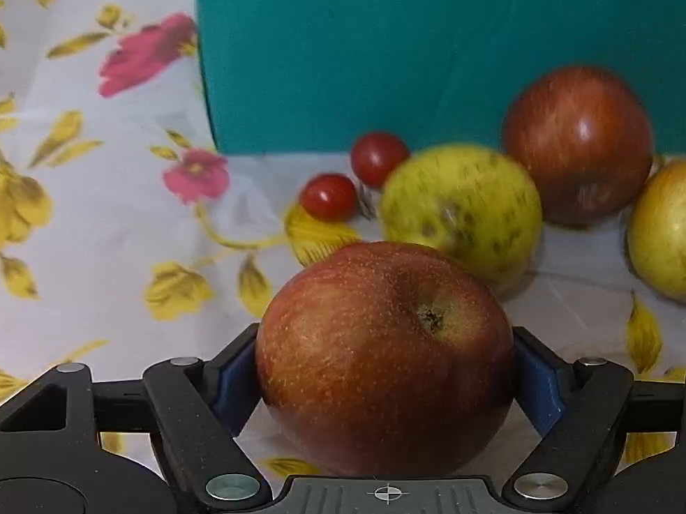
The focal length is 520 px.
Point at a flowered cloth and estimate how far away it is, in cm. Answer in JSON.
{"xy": [1, 140], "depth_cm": 23.2}
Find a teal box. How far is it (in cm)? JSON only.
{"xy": [455, 56], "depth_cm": 21.9}
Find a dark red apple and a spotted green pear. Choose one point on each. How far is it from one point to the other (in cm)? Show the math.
Dark red apple: pixel (580, 144), depth: about 20.1 cm
Spotted green pear: pixel (462, 210), depth: about 16.7 cm
Offset across the image: about 6.1 cm
Depth offset = 20.1 - 16.7 = 3.4 cm
Distance = sqrt(offset across the image^2 + depth offset^2) = sqrt(6.1^2 + 3.4^2) = 7.0 cm
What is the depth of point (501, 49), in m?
0.22
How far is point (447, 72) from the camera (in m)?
0.23
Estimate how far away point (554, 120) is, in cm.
20.4
